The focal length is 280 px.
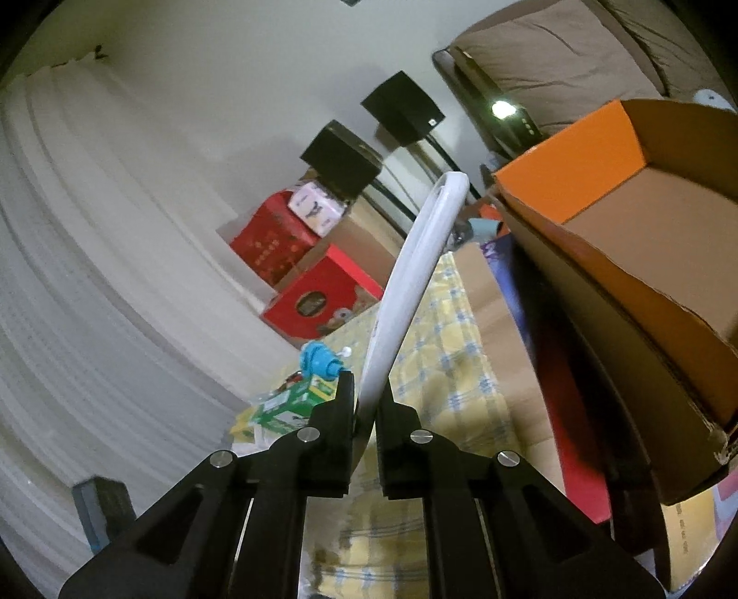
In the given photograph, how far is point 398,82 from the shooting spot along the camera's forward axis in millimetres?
670

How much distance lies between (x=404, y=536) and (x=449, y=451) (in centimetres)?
13.9

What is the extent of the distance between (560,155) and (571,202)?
0.055 m

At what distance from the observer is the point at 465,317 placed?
0.896 ft

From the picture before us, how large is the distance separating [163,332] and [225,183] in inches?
30.04

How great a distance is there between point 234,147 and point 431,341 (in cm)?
123.6

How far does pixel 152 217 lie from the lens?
26.36 inches

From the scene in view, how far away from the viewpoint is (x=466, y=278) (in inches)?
12.52

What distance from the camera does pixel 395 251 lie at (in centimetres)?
88.5

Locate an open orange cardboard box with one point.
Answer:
(646, 221)

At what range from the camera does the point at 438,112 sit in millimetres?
732

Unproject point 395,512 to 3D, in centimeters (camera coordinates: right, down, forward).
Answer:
(2.4, 15.2, 16.9)

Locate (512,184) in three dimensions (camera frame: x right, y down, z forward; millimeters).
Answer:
(163, -132, 259)

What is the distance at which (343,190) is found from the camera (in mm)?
840

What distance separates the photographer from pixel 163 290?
616 mm

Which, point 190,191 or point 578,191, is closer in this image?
point 578,191

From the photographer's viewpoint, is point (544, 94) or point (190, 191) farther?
point (190, 191)

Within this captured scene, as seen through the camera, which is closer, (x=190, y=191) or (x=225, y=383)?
(x=225, y=383)
